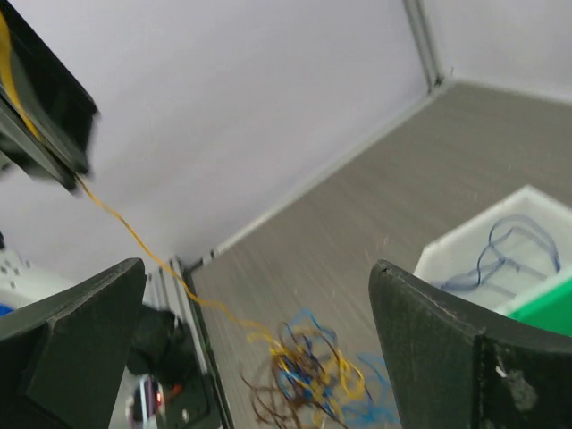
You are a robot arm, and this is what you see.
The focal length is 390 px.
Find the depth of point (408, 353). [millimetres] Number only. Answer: 111
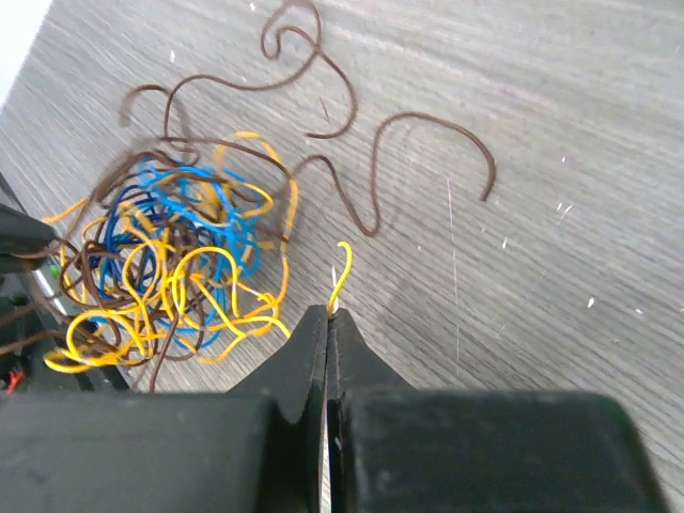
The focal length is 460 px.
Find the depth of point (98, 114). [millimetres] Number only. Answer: 339
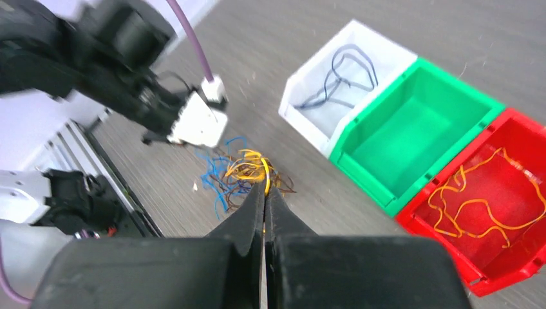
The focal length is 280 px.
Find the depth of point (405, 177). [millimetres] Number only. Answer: 401
